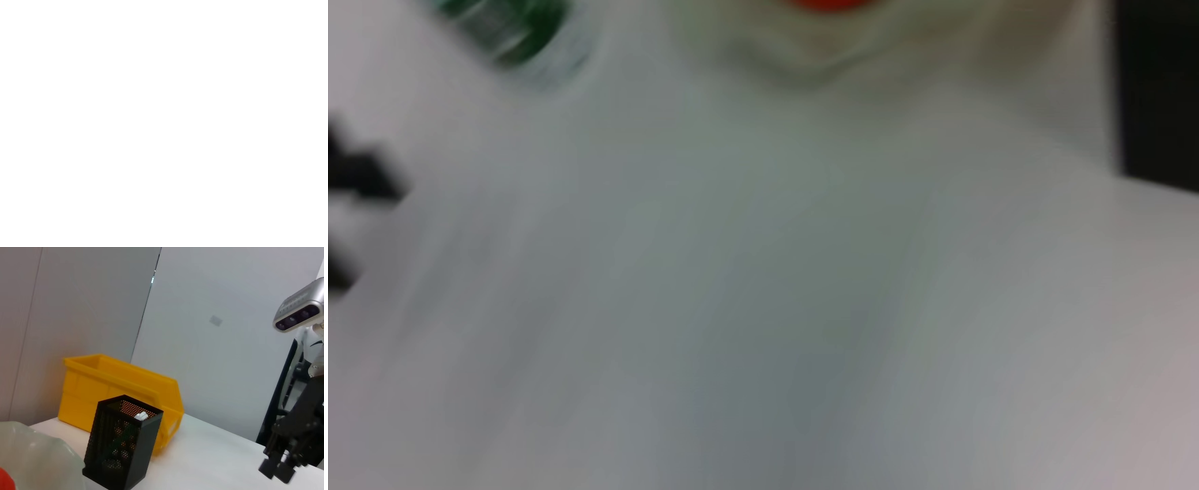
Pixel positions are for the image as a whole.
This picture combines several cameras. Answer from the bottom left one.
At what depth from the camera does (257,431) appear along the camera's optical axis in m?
0.838

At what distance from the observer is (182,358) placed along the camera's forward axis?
0.855 meters

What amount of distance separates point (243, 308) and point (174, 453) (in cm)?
42.8

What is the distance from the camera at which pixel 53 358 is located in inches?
22.96

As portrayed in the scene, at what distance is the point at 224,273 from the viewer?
79.7cm

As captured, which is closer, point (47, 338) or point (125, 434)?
point (125, 434)

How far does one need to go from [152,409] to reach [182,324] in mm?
431

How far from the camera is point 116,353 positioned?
0.795m

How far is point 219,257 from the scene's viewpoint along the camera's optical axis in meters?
0.794

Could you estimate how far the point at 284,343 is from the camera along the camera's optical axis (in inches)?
31.03

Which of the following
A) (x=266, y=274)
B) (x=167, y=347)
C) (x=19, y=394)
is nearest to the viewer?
(x=19, y=394)

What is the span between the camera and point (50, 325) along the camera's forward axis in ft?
1.794

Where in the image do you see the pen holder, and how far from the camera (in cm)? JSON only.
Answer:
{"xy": [121, 449], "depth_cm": 40.6}

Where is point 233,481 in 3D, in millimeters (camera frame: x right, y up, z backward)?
(130, -195, -541)

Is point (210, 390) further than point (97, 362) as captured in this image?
Yes

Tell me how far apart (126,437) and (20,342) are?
0.243 meters

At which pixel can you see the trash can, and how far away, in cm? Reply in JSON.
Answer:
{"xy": [80, 394], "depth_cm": 54.9}

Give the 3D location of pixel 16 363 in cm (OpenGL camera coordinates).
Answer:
(-23.1, 0.9, -50.5)

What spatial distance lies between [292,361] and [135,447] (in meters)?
2.176
